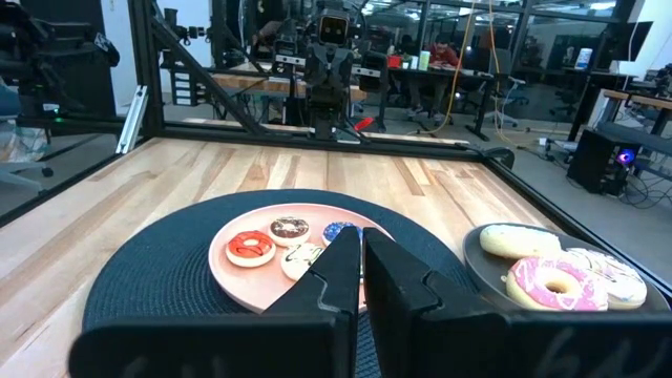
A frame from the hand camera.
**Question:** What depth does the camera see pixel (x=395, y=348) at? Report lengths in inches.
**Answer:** around 2.8 inches

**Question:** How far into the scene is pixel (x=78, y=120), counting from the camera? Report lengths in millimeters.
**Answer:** around 783 millimeters

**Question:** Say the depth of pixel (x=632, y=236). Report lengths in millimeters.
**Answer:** around 2251 millimeters

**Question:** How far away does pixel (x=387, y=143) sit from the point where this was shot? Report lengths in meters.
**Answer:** around 0.821 meters

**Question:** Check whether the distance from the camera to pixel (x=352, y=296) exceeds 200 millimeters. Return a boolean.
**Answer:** false

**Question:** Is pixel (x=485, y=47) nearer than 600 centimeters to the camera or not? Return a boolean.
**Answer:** true

